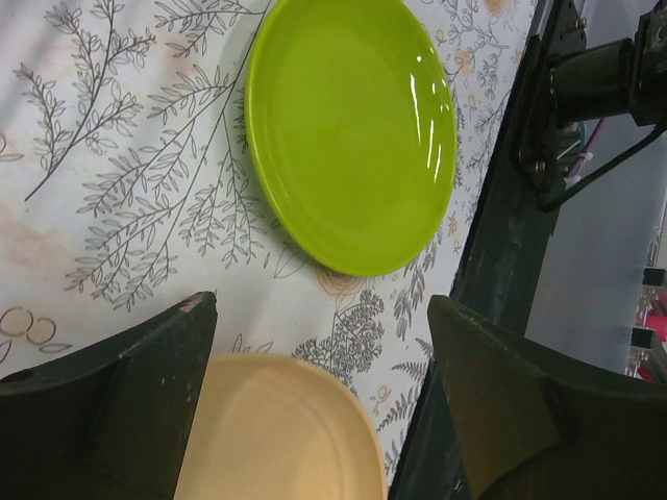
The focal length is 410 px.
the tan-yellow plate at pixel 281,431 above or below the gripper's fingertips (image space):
Below.
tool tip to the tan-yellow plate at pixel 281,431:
8.6 cm.
